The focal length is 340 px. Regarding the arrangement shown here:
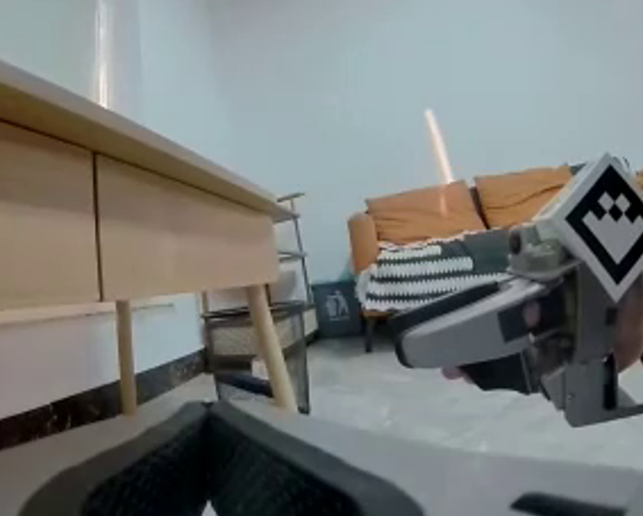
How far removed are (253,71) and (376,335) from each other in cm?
184.8

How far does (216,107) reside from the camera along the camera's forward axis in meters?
1.874

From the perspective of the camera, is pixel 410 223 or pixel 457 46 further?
pixel 457 46

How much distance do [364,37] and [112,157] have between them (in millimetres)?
2342

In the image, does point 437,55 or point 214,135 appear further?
point 437,55

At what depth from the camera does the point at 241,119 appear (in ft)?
7.006

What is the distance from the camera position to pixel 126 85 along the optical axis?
110.4 cm

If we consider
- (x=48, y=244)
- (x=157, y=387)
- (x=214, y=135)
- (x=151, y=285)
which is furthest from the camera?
(x=214, y=135)

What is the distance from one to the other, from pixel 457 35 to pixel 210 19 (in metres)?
1.705

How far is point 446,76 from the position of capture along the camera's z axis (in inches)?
78.92

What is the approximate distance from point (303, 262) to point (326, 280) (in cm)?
19.1

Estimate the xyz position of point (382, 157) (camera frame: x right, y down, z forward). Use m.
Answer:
(0.374, -0.574, 2.035)

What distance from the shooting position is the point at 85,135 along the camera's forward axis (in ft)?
0.606

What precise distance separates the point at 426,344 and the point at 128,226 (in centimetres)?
22.4

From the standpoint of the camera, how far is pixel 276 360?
1.895ft

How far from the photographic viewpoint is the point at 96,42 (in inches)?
43.54

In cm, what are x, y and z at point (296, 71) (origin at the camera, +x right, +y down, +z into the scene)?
(-10.4, -123.0, 212.1)

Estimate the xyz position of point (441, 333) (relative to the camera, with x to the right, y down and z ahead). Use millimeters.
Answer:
(69, 42, 202)

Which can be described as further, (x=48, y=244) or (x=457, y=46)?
(x=457, y=46)

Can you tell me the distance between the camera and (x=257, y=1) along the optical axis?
2.181 meters

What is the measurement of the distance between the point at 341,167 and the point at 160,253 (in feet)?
6.174

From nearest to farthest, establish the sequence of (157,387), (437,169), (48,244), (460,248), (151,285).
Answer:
(48,244), (151,285), (157,387), (460,248), (437,169)

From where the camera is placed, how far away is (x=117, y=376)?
77.9 centimetres
